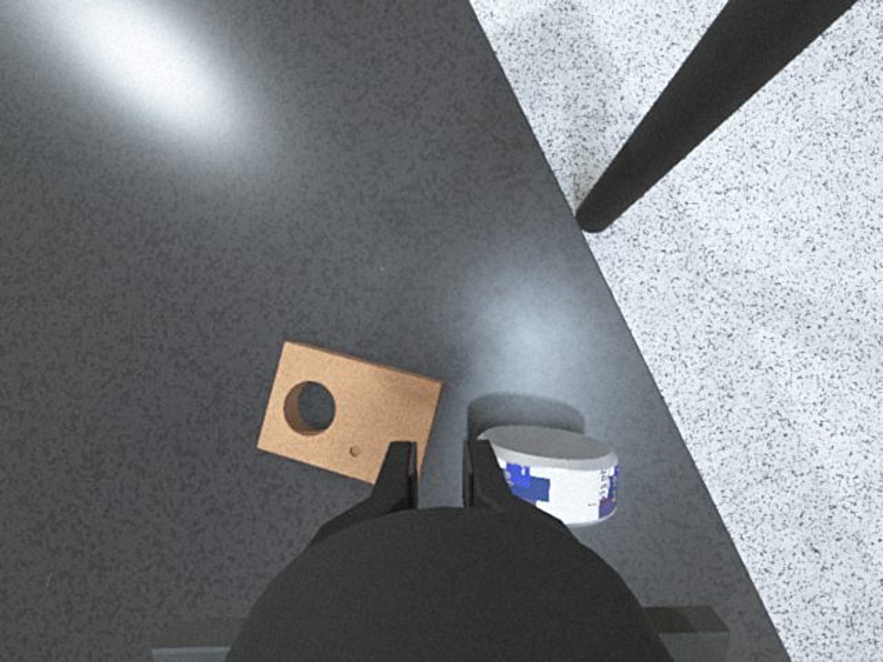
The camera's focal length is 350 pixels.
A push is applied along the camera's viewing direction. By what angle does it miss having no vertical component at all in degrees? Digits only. 84
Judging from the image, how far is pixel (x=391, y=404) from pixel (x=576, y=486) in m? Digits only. 0.132
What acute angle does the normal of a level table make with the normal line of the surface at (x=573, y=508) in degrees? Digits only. 11
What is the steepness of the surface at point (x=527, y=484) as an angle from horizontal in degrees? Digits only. 20
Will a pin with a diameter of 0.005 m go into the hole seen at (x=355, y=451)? yes
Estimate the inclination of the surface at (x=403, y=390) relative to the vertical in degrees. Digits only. 90
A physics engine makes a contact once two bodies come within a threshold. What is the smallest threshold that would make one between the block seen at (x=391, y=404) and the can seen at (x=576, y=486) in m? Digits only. 0.036
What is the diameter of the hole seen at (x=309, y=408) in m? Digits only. 0.041
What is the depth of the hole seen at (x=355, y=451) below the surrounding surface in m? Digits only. 0.004
